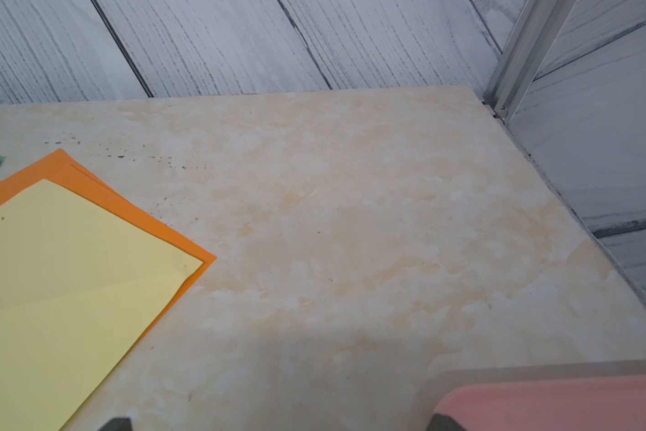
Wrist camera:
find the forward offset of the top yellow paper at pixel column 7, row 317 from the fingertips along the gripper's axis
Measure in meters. 0.090
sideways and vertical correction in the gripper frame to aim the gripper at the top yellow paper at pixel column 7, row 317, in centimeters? left: 17.6 / down: 3.6
